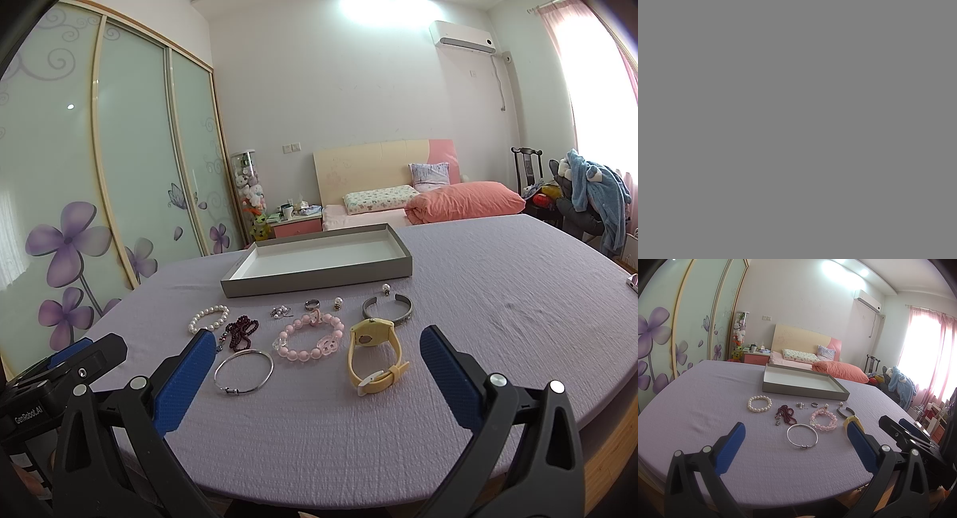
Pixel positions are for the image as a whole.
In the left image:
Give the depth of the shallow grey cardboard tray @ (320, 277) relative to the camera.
approx. 38.6 centimeters
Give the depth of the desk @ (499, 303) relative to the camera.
approx. 26.1 centimeters
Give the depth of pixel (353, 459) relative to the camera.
approx. 14.0 centimeters
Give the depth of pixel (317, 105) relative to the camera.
approx. 209.9 centimeters
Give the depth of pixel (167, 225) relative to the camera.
approx. 136.1 centimeters
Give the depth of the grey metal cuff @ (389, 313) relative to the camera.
approx. 30.5 centimeters
